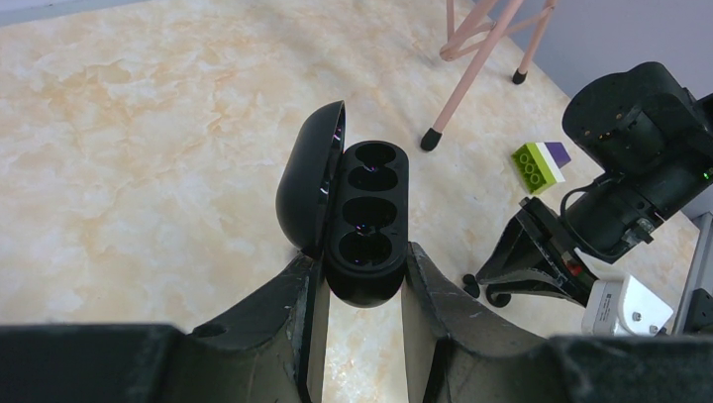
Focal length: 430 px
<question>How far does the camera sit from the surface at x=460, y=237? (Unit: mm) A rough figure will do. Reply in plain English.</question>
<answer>483 mm or so.</answer>
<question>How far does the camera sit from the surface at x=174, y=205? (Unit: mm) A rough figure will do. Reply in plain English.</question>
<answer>368 mm or so.</answer>
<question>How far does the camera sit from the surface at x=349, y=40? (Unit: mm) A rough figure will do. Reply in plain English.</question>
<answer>577 mm or so.</answer>
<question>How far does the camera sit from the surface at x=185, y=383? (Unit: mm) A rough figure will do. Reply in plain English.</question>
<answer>39 mm or so.</answer>
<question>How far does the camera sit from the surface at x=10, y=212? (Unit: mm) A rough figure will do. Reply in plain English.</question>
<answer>314 mm or so.</answer>
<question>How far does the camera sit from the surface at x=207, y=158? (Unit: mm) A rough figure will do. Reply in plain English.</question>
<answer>402 mm or so.</answer>
